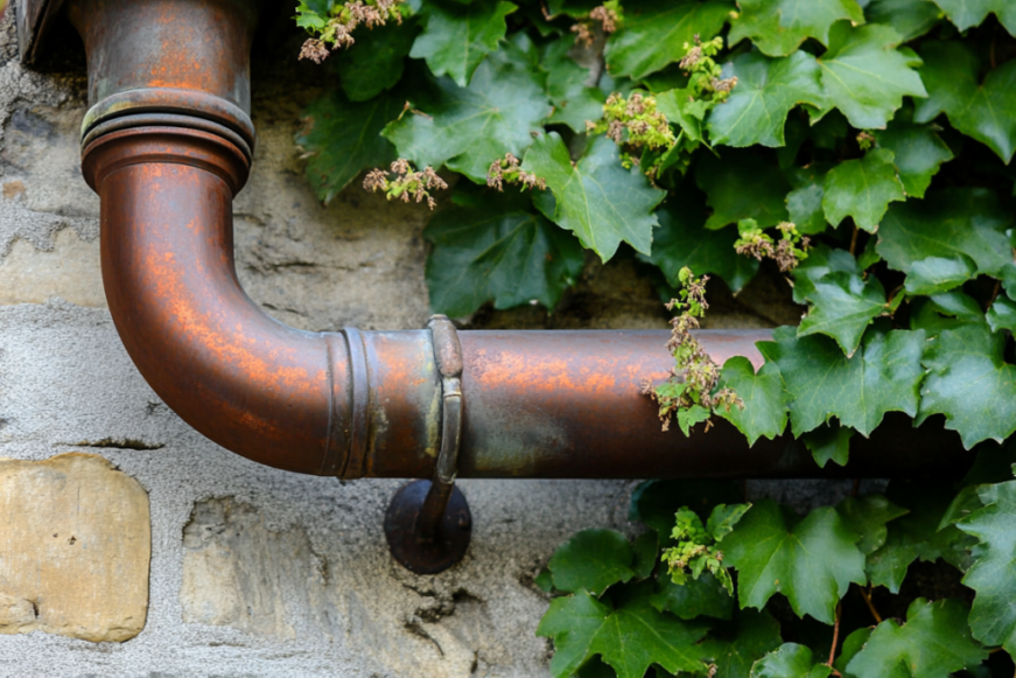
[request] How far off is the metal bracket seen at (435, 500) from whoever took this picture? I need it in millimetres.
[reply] approximately 1162 mm
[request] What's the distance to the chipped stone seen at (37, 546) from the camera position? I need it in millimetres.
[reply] approximately 1145 mm
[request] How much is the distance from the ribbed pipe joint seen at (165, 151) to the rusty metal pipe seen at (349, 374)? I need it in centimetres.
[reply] approximately 18.9 cm
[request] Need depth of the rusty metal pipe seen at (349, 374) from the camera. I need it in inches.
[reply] approximately 43.5 in
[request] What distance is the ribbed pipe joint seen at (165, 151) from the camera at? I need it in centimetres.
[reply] approximately 111.2 cm
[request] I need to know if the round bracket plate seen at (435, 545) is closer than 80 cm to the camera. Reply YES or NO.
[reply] NO
